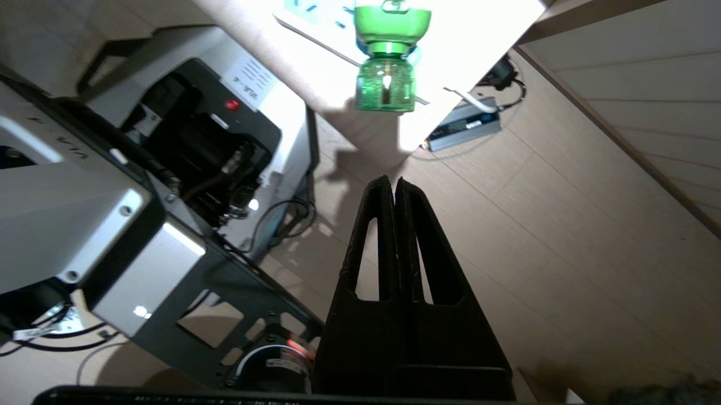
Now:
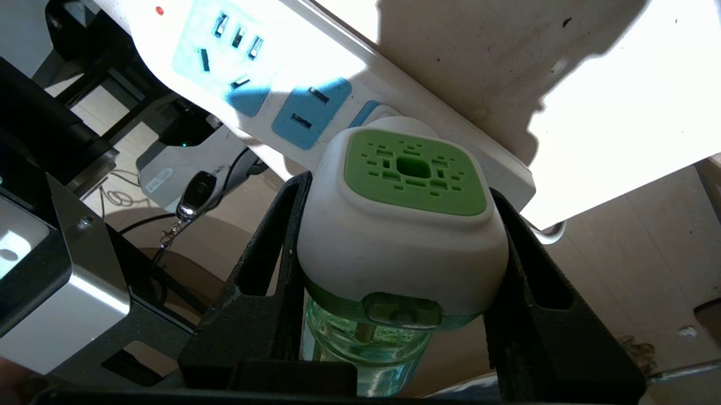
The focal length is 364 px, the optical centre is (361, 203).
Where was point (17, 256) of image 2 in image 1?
[131, 212]
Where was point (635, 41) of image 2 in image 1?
out of view
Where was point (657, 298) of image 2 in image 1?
[688, 319]
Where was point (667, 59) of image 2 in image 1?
out of view
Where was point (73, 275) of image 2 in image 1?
[166, 223]
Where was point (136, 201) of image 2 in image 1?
hidden
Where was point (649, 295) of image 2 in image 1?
[678, 316]
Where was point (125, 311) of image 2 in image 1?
[200, 255]
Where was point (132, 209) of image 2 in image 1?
hidden
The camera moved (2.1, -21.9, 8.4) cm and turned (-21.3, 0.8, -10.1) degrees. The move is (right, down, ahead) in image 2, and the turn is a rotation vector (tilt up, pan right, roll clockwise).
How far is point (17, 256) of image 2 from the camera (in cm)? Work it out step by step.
Match in image 1: (131, 212)
Lens distortion: small
Without the rotation = (131, 212) rotated by (21.3, -0.8, 10.1) degrees = (118, 25)
Disparity in y = 25 - 256 = -231 px
Pixels from centre = 25 - 203 = -178 px
Depth = (focal length · move down - pixels from centre · move ahead) / disparity = (364 · (-21.9) - (-178) · 8.4) / (-231) = (-7971.6 - (-1495.2)) / (-231) = -6476.4 / (-231) = 28.0 cm
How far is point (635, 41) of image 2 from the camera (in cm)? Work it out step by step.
Match in image 1: out of view, so can't triangulate
Depth by eye ≈ 13.5 cm
